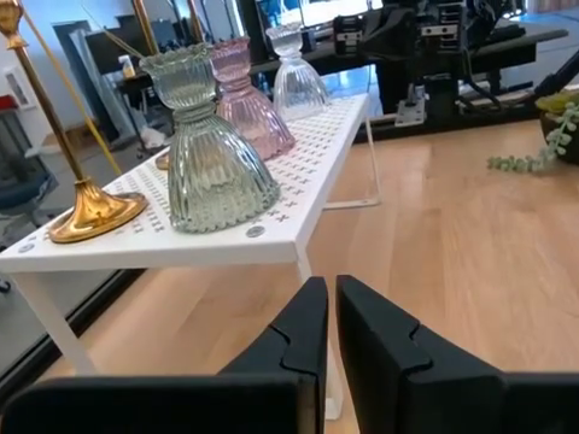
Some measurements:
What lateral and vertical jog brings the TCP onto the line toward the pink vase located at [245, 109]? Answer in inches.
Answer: left by 1.8in; up by 1.3in
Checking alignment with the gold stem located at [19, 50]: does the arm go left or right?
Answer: left
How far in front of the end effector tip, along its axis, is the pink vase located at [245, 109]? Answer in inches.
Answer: 8.6in
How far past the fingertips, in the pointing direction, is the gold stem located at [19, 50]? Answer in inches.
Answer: 5.8in
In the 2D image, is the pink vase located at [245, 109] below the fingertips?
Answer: no
